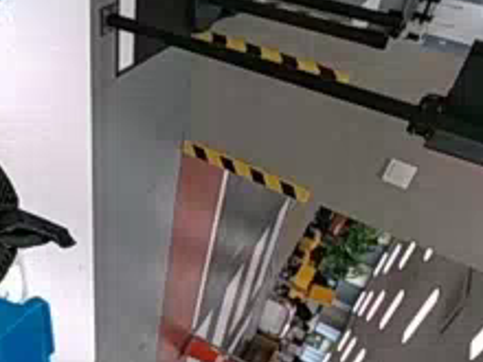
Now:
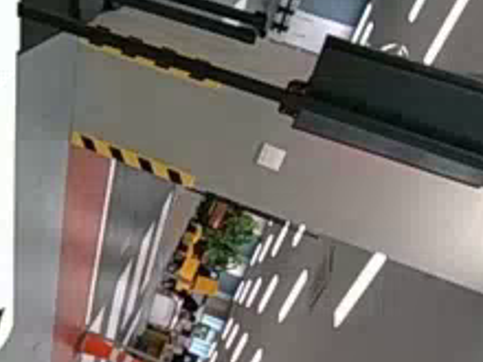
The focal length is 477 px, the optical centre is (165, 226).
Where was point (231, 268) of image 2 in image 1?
[351, 277]
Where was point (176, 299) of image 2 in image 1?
[289, 306]
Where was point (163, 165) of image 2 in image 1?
[276, 177]
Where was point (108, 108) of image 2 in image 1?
[221, 118]
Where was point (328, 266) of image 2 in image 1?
[465, 287]
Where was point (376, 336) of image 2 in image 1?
out of view
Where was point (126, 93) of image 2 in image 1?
[240, 102]
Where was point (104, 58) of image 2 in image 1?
[218, 69]
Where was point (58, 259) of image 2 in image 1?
[166, 265]
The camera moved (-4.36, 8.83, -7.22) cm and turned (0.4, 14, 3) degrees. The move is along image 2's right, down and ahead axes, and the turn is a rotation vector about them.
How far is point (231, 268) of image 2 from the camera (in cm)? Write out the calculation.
In image 1: (351, 277)
Lens distortion: small
With the camera's turn undone = (351, 277) rotated by (-0.4, -14, -3) degrees = (229, 271)
Disparity in y = 271 - 268 = 3 px, too small to triangulate
Depth: about 1117.0 cm
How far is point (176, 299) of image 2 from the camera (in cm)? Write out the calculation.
In image 1: (289, 306)
Lens distortion: small
With the camera's turn undone = (289, 306) rotated by (-0.4, -14, -3) degrees = (174, 303)
Disparity in y = 303 - 299 = 4 px, too small to triangulate
Depth: about 1007.7 cm
